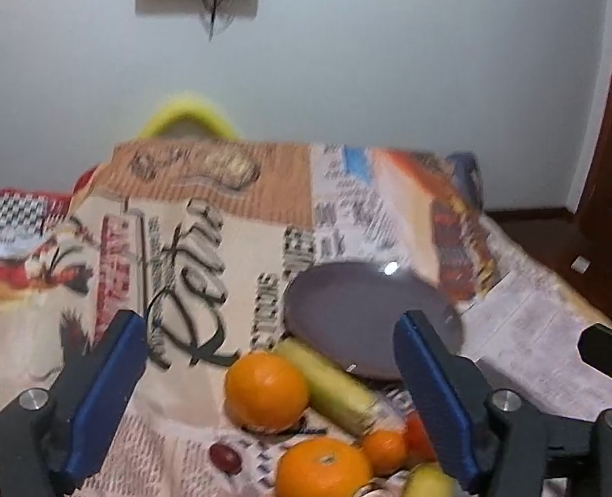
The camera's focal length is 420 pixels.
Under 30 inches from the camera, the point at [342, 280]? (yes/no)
Yes
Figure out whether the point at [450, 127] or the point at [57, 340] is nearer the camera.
The point at [57, 340]
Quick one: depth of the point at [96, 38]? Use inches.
44.5 inches
